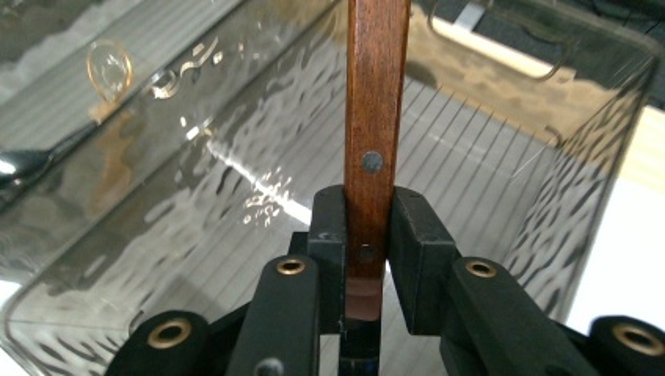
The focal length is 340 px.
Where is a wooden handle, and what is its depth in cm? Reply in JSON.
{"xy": [377, 16], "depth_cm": 7.5}
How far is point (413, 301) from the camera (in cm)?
7.4
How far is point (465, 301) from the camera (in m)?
0.062
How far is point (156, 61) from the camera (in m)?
0.254
